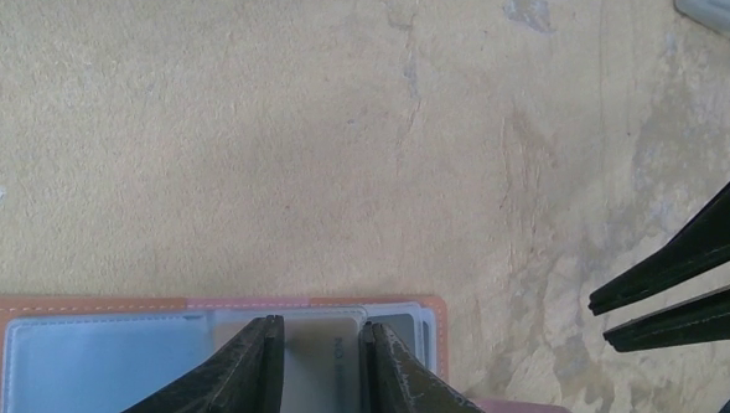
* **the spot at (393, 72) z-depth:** 21.6 cm
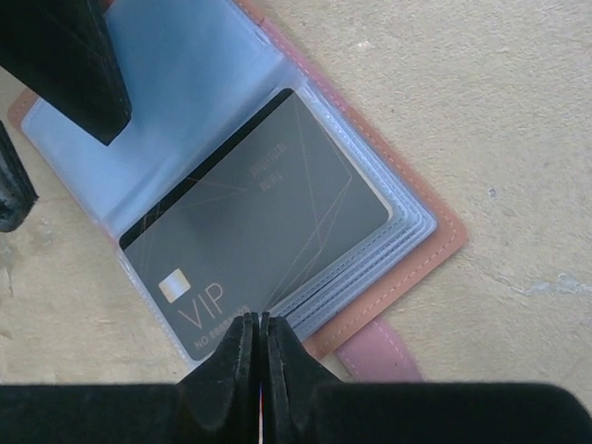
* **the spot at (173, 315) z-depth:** 17.3 cm
